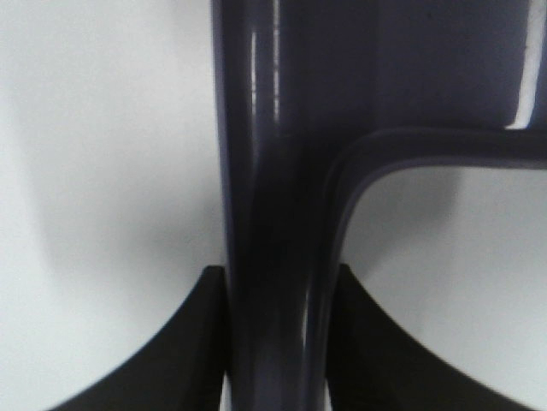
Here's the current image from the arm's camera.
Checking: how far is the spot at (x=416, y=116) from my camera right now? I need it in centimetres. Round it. about 12cm
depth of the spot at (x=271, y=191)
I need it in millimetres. about 121mm
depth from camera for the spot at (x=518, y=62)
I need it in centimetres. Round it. about 11cm
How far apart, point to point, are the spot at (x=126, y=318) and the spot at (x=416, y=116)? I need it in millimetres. about 103mm
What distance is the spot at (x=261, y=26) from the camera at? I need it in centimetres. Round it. about 11cm
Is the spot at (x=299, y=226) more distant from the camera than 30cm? no
